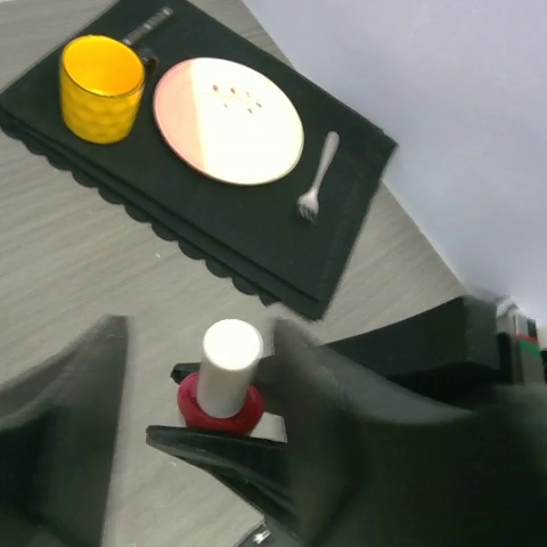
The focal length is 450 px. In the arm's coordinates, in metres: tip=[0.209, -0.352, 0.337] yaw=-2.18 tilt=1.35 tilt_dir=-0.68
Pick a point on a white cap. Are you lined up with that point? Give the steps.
White cap: at (234, 342)
Where the gripper would land if lowered vertically: (103, 437)
Gap right in the picture ~ 0.001 m
Gap up in the picture ~ -0.013 m (as if seen from straight overhead; perspective puts the point's pixel above the landing spot)
Picture right, in the arm's axes = (cos(yaw), sin(yaw)) = (cos(-2.18), sin(-2.18)) = (-0.572, -0.820)
Picture up, in the arm's axes = (-sin(yaw), cos(yaw)) = (0.820, -0.572)
Move = gap right * picture right + gap up * picture up = 0.001 * (-0.572, -0.820) + (-0.013) * (0.820, -0.572) = (-0.011, 0.007) m
Goal = tip + move = (0.209, -0.352) + (-0.011, 0.007) = (0.198, -0.345) m
Distance to move = sqrt((-0.011)**2 + 0.007**2) = 0.013 m
Lined up (within 0.02 m)? 0.013 < 0.02, so yes
